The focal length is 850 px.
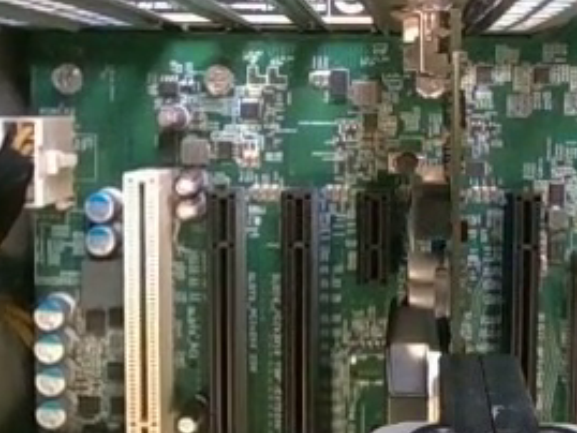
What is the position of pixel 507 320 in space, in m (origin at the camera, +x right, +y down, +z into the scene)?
(0.061, 0.029, 0.233)

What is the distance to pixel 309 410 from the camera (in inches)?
9.52

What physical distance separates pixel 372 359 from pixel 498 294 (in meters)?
0.040

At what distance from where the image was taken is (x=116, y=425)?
252 mm

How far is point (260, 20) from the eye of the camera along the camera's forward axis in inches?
8.54

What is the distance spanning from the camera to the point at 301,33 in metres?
0.234

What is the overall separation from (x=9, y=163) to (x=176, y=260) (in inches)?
2.34

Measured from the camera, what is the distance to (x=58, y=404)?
0.808ft

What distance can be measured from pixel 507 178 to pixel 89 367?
12.9 centimetres

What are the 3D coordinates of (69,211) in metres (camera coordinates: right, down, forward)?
(-0.060, -0.002, 0.247)

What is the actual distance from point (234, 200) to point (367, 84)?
0.158 ft

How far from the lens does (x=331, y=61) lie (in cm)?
23.4

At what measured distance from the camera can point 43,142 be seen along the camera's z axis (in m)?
0.225

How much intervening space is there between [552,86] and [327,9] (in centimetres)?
7.0

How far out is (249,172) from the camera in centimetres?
24.1

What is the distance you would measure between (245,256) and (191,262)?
0.015 meters

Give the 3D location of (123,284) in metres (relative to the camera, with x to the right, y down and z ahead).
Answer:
(-0.044, 0.018, 0.244)

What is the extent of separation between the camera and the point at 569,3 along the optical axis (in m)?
0.153
